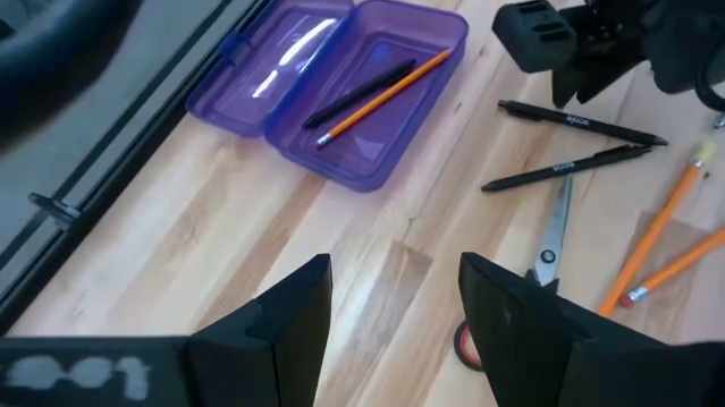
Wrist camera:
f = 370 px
Check whether the point at [317, 355] lies at a greater depth than the point at [453, 352]. Return a boolean.
=> False
Compute the depth of the point at [276, 225] in camera coordinates.
=> I'd say 367 millimetres.
distance from camera to the point at [403, 311]?
=> Close to 305 millimetres.
How far is the point at [637, 143] from where the picture was taken?
=> About 321 millimetres.
Would the point at [284, 68] be more than 650 millimetres from the camera in this shot? Return a boolean.
=> False
The point at [544, 163] is how far from the camera?
=> 332 millimetres or so.
how far the point at [284, 68] from the point at [637, 143]
=> About 381 millimetres.
